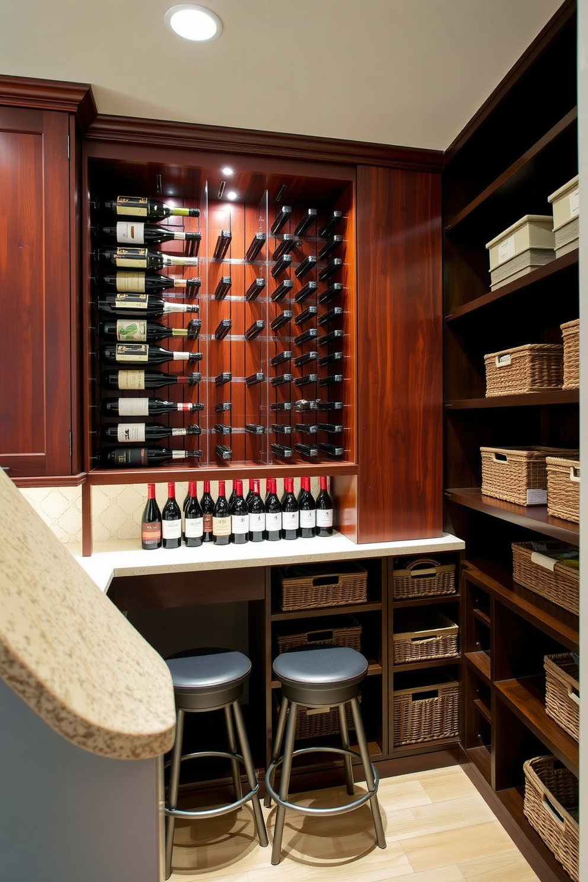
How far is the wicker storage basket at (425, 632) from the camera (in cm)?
231.2
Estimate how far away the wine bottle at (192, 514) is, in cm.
226.2
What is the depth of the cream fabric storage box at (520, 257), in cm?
186.3
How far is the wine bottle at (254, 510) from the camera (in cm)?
234.0
